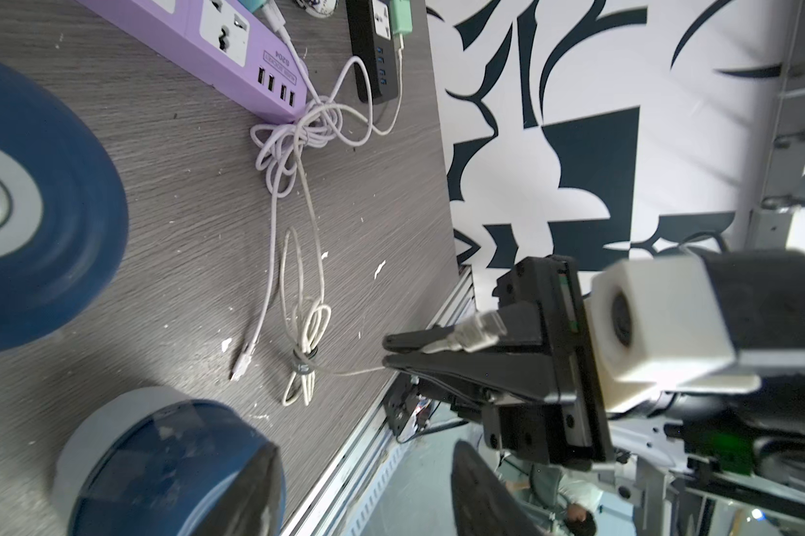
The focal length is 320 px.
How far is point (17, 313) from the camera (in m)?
0.092
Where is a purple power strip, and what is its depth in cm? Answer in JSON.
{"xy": [226, 51], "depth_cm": 22.3}
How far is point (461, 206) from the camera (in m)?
0.707
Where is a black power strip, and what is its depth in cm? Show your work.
Location: (371, 31)
Edge pixels: (353, 53), (394, 46)
Apparent size = sqrt((394 - 353)^2 + (53 - 46)^2) = 42 px
Real size: about 5.2 cm
Depth = focal length * real size / apparent size = 320 * 5.2 / 42 = 39.6 cm
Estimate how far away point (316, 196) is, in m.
0.345
